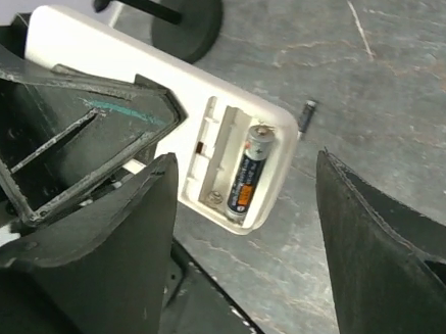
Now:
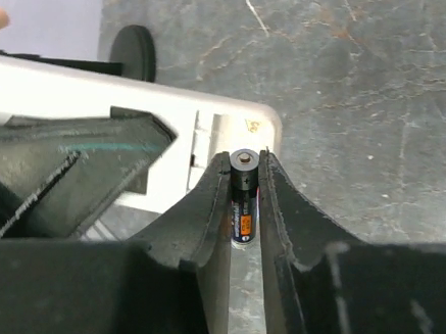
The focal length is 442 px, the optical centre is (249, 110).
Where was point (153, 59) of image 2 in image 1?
[219, 24]
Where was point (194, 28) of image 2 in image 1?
[283, 17]
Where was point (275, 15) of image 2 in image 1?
[385, 47]
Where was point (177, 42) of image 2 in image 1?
[255, 20]
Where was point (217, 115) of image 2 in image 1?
moved
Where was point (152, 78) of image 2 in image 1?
[212, 41]
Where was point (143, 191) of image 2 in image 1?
moved
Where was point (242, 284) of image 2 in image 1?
[275, 252]
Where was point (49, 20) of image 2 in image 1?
out of view
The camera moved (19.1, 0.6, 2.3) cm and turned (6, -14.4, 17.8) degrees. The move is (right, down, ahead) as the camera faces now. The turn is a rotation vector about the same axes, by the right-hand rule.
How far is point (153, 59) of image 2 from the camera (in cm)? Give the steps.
Same point in image 1: (219, 24)
Lens distortion: small
With the camera's turn undone = (219, 24) rotated by (-6, 14.4, -17.8) degrees = (311, 66)
Parallax in x = 311 − 153 = 158 px
Pixels from centre = 311 − 249 = 62 px
Depth = (focal length × move right − pixels from centre × move ahead) / parallax = (442 × 19.1 − 62 × 2.3) / 158 = (8442.2 − 142.6) / 158 = 8299.6 / 158 = 52.5 cm
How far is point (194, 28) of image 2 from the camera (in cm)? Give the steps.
Same point in image 1: (283, 17)
Lens distortion: small
With the camera's turn undone = (283, 17) rotated by (-6, 14.4, -17.8) degrees = (372, 37)
Parallax in x = 372 − 194 = 178 px
Pixels from centre = 372 − 249 = 123 px
Depth = (focal length × move right − pixels from centre × move ahead) / parallax = (442 × 19.1 − 123 × 2.3) / 178 = (8442.2 − 282.9) / 178 = 8159.3 / 178 = 45.8 cm
